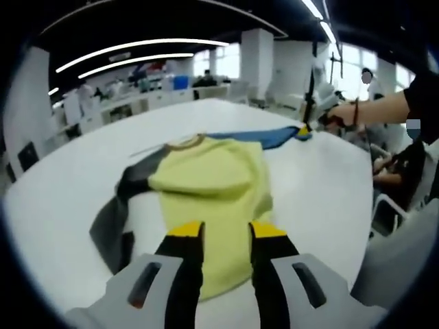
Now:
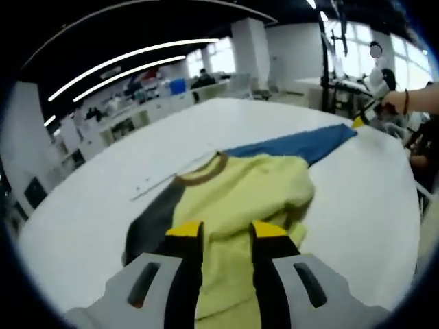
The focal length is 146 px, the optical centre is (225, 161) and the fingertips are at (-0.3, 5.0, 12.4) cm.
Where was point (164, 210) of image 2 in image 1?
[153, 162]
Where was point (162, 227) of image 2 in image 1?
[148, 172]
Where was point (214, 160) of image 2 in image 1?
[195, 137]
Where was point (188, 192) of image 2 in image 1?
[173, 154]
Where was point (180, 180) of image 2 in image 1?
[168, 146]
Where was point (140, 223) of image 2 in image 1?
[132, 168]
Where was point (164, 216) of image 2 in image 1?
[152, 165]
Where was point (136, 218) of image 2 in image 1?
[129, 166]
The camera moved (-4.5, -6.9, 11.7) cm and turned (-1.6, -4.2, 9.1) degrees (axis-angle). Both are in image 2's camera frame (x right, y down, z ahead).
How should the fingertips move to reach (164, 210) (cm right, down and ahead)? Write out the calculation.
Same point in image 1: (153, 162)
Lens distortion: too large to triangulate
Depth by eye ~ 23.0 cm
Right of the camera ~ -10.5 cm
Down from the camera ~ 8.7 cm
Offset = (right, down, depth) - fingertips = (-10.5, 8.7, 23.0) - (-0.3, 5.0, 12.4) = (-10.2, 3.7, 10.6) cm
If I closed now, would that point be between the fingertips? no
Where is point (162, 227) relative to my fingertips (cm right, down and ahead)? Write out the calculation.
Same point in image 1: (148, 172)
Lens distortion: too large to triangulate
Depth by eye ~ 20.0 cm
Right of the camera ~ -9.9 cm
Down from the camera ~ 10.7 cm
Offset = (right, down, depth) - fingertips = (-9.9, 10.7, 20.0) - (-0.3, 5.0, 12.4) = (-9.6, 5.7, 7.6) cm
If I closed now, would that point be between the fingertips? no
